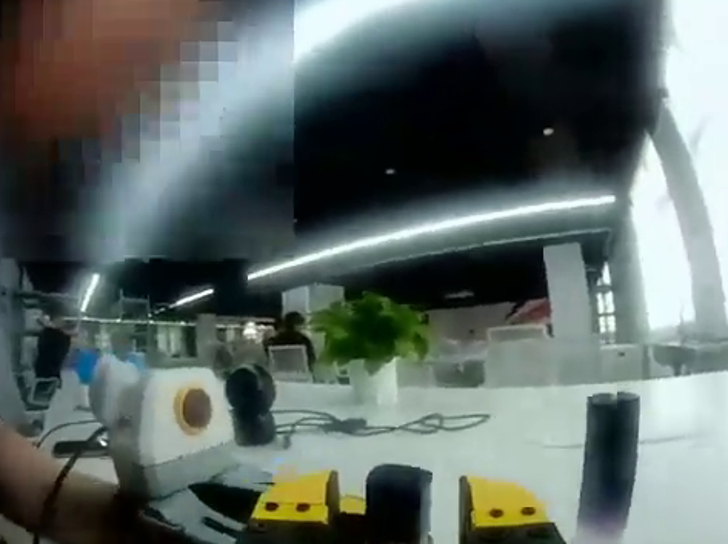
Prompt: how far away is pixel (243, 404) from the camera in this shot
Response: 0.518 m

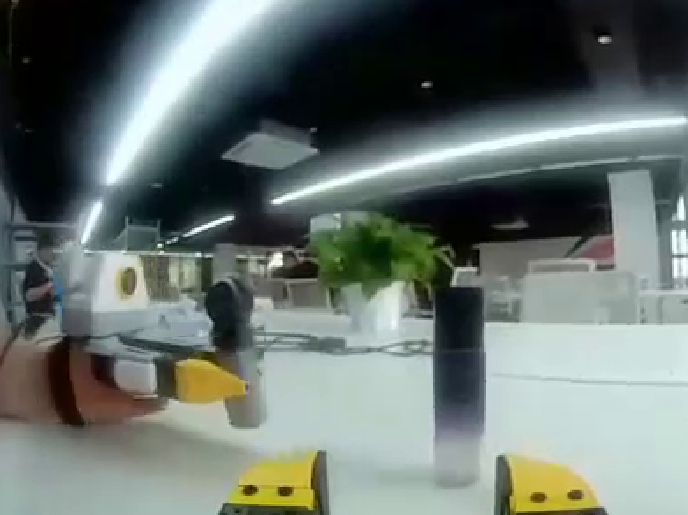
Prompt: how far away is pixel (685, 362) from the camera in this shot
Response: 0.353 m

